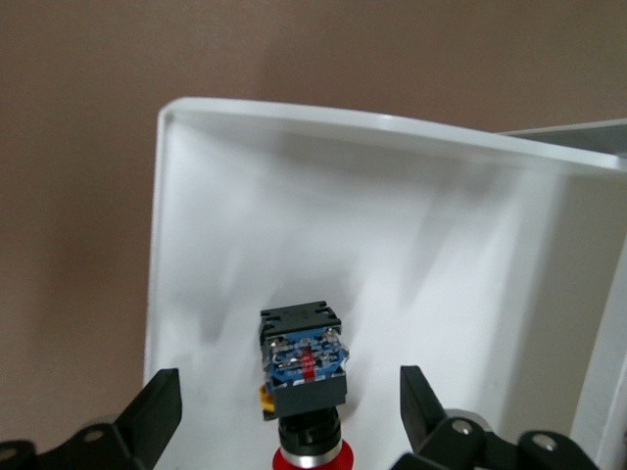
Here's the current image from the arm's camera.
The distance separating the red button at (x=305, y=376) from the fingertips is 0.7cm.
